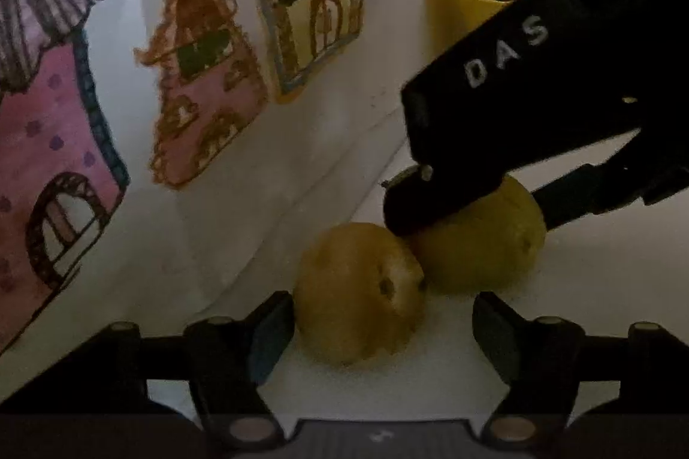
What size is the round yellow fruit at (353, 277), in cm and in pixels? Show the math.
Real span: about 4.4 cm
Edge pixels: (341, 225), (373, 355)
Apparent span = sqrt((373 - 341)^2 + (355 - 225)^2) = 134 px
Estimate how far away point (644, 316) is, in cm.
15.9
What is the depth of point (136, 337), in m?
0.09
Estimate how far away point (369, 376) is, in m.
0.15
